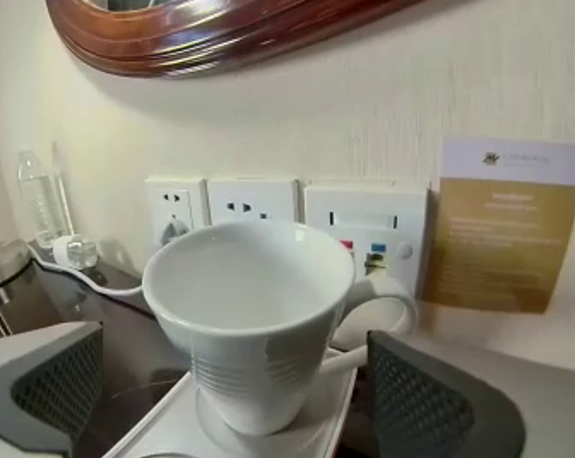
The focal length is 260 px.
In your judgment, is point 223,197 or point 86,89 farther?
point 86,89

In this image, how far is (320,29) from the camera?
137 millimetres

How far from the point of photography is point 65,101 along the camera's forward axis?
302mm

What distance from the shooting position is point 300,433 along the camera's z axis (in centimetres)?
12.1

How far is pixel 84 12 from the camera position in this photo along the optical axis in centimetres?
19.7

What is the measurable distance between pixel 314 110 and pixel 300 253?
4.36 inches

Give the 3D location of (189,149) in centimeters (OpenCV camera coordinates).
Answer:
(-9.6, -7.8, 23.3)

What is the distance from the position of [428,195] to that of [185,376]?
0.197 m

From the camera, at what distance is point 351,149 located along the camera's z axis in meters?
0.178

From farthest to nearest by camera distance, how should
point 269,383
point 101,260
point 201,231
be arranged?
point 101,260 → point 201,231 → point 269,383

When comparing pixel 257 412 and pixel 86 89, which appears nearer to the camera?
pixel 257 412

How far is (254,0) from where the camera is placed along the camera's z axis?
13.7 centimetres

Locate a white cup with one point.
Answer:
(257, 315)

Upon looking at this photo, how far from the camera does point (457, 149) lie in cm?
15.1

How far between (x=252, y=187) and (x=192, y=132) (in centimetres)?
8.4

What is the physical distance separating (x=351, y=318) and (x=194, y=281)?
0.155 metres

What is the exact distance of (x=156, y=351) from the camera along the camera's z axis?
0.215 m

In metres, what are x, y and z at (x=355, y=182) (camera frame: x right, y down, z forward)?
(0.049, -0.033, 0.184)
